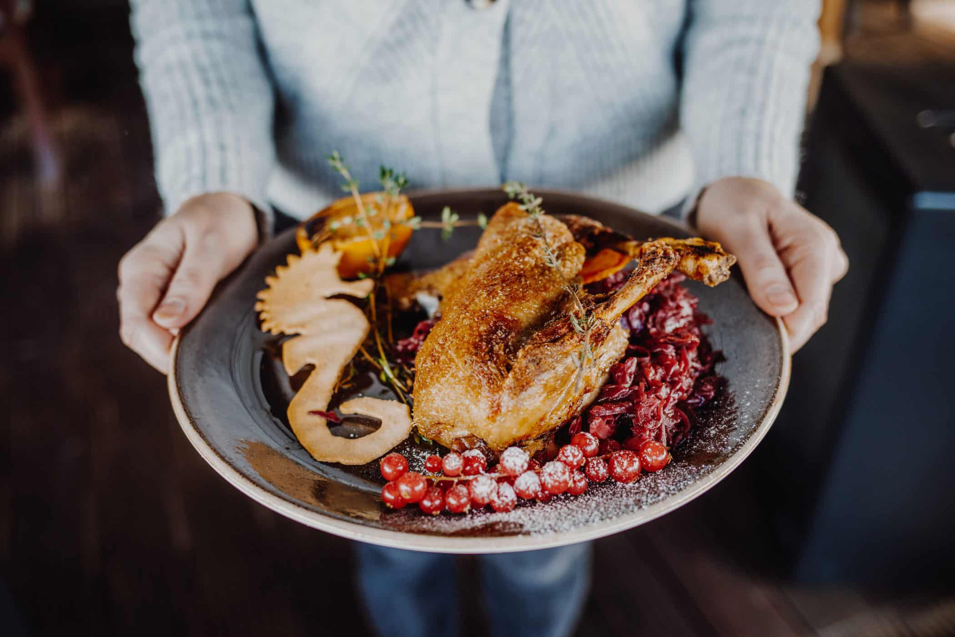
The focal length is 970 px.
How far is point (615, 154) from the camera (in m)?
0.628
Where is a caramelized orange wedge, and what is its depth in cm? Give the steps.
Location: (360, 231)
Edge pixels: (296, 242), (414, 215)
Span in the image = sqrt((414 - 296)^2 + (242 - 215)^2) = 121 px
Physical span ≈ 6.7 cm
Depth = focal length * physical span / span in the image = 970 * 6.7 / 121 = 53.7 cm
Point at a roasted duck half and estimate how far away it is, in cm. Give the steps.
Location: (531, 330)
Edge pixels: (416, 421), (700, 240)
Span in the image = sqrt((700 - 416)^2 + (421 - 240)^2) = 337 px
Physical span ≈ 15.0 cm
Depth = focal length * physical span / span in the image = 970 * 15.0 / 337 = 43.2 cm
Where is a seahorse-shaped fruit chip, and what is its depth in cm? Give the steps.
Location: (328, 354)
Edge pixels: (295, 255), (360, 463)
Span in the image = sqrt((360 - 295)^2 + (463 - 255)^2) = 218 px
Physical span ≈ 10.9 cm
Depth = focal length * physical span / span in the image = 970 * 10.9 / 218 = 48.5 cm
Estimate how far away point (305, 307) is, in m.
0.504
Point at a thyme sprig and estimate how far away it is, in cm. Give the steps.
Location: (572, 288)
Edge pixels: (519, 181), (591, 363)
Span in the image = sqrt((591 - 519)^2 + (363 - 181)^2) = 196 px
Physical span ≈ 8.9 cm
Depth = focal length * physical span / span in the image = 970 * 8.9 / 196 = 44.0 cm
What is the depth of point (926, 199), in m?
0.596
